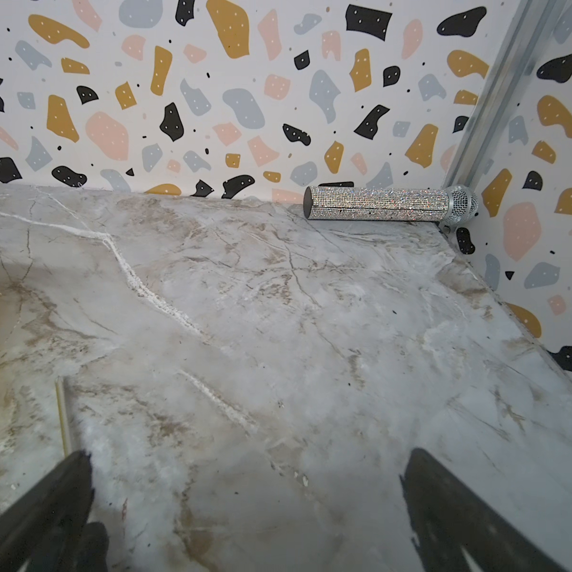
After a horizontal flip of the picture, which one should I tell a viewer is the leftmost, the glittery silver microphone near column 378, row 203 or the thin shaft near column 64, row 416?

the glittery silver microphone

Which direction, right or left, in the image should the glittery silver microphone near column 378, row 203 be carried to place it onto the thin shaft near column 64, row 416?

left

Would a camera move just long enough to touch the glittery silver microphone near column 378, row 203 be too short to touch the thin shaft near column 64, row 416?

no

